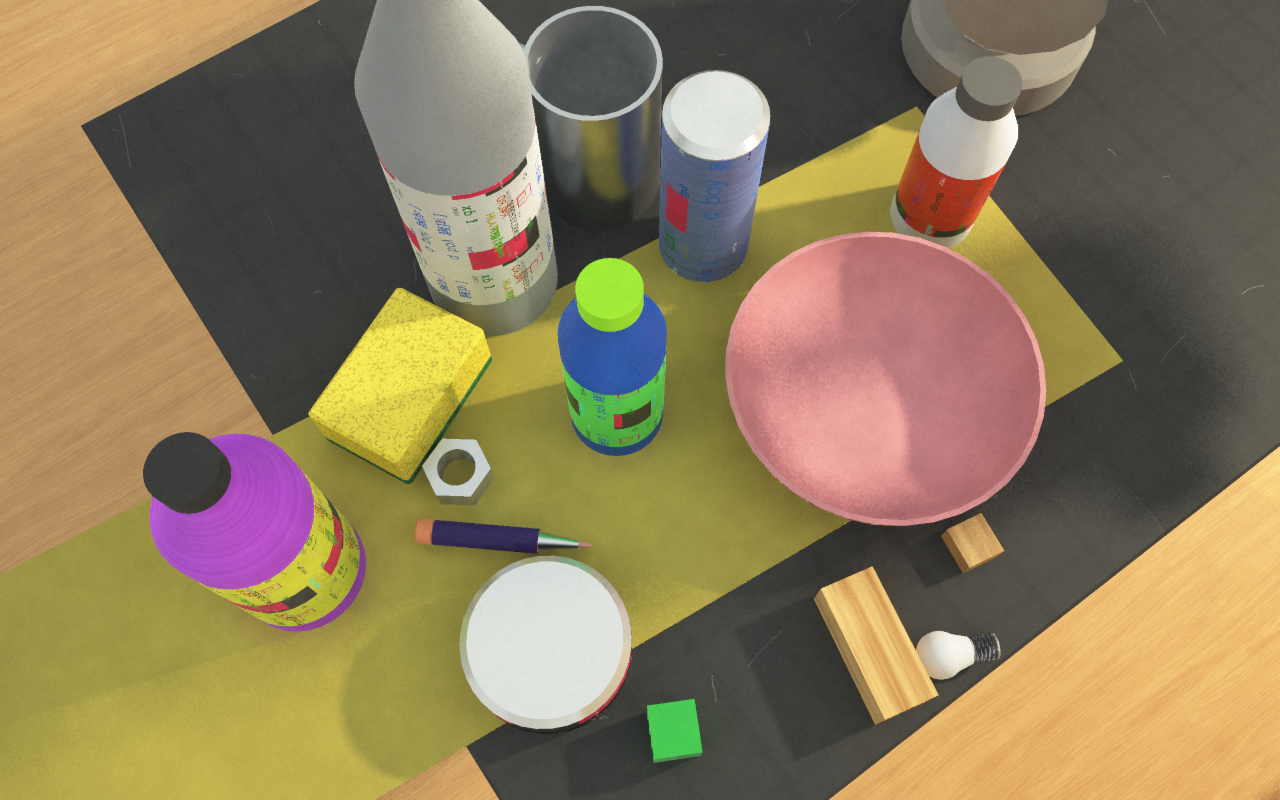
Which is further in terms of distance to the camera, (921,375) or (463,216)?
(921,375)

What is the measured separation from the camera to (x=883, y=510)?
58.7 cm

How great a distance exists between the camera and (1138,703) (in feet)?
4.071

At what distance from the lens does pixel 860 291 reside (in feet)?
2.111

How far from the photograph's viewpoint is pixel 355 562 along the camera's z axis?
57.7 centimetres

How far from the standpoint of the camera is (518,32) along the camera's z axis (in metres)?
0.732

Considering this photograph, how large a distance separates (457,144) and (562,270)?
7.69 inches

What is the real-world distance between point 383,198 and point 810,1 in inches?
12.17

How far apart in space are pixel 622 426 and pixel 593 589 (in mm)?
85

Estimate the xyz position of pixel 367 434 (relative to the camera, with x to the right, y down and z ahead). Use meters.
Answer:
(-0.142, 0.018, 0.584)

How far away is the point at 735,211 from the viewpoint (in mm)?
590

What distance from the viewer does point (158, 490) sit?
0.436 meters

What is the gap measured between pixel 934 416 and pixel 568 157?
0.814 feet

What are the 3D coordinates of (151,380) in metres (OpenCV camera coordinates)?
(-0.606, -0.024, 1.389)

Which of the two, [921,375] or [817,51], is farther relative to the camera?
[817,51]

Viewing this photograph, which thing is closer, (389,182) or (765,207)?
(389,182)

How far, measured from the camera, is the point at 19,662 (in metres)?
0.580
